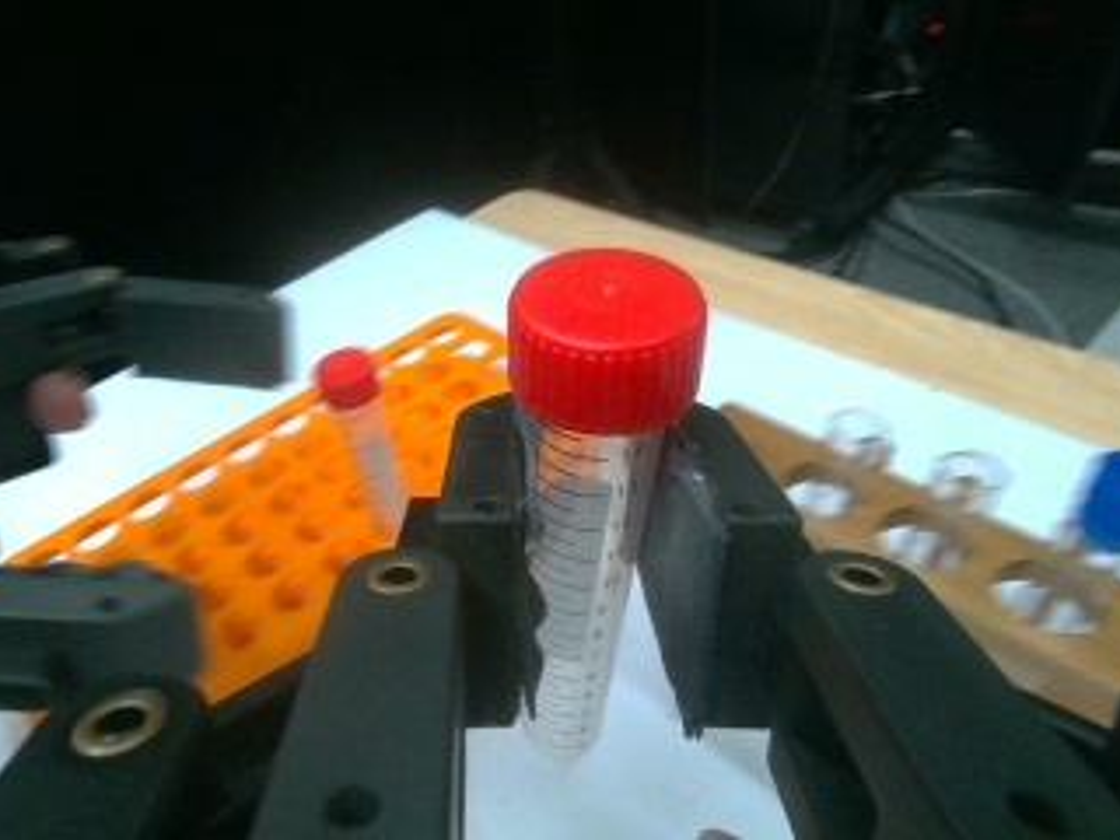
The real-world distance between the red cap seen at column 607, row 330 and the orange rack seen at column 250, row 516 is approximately 26 cm.
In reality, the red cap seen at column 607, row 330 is 2 cm wide.
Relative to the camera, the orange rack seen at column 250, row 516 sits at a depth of 30 cm.
